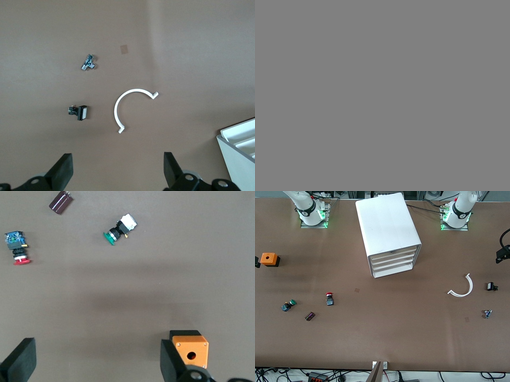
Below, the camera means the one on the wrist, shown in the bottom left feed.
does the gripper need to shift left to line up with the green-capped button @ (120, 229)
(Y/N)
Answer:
N
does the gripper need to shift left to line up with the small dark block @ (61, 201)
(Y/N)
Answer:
Y
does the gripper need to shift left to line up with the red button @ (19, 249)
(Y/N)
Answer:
Y
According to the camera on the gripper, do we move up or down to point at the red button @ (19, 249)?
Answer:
up
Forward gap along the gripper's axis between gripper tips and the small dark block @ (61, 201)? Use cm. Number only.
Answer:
34.5
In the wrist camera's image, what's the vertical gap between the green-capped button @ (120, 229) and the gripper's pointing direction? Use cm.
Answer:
up: 10.7
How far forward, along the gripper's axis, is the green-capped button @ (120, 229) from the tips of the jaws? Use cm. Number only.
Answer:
34.3
